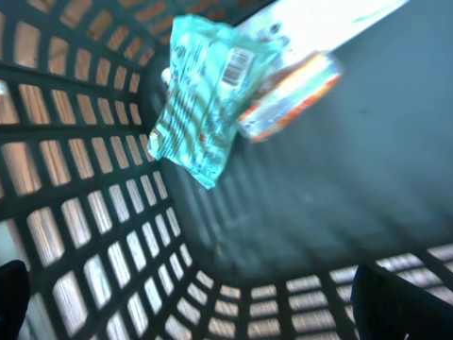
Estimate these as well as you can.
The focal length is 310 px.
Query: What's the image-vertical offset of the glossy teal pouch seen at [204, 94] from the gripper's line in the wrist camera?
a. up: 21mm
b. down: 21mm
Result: a. up: 21mm
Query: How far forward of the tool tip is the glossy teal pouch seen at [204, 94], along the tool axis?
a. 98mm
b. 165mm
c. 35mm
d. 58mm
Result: b. 165mm
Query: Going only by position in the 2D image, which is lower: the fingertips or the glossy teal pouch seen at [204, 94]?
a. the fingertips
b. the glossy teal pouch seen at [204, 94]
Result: a. the fingertips
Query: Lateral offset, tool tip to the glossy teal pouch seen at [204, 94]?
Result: Right: 14mm
